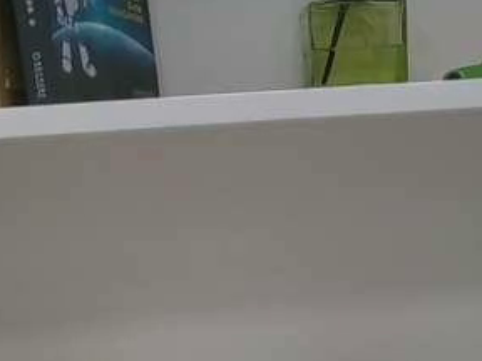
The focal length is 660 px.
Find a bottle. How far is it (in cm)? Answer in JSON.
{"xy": [357, 34], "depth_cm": 60.1}
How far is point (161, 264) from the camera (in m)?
0.659
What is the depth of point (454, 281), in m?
0.683
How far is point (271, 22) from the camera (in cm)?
62.9
